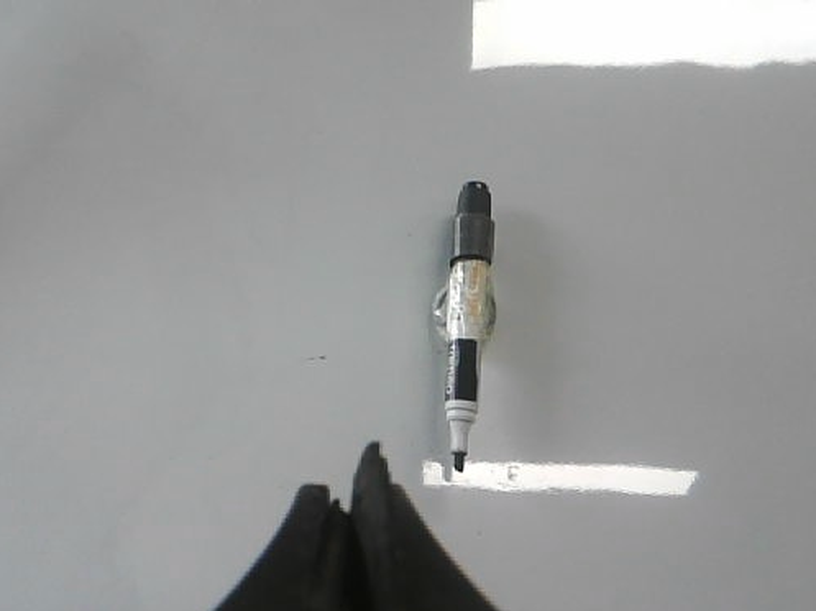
The depth of the marker is thirty-six centimetres.
The real-world length of the marker comes to approximately twelve centimetres.
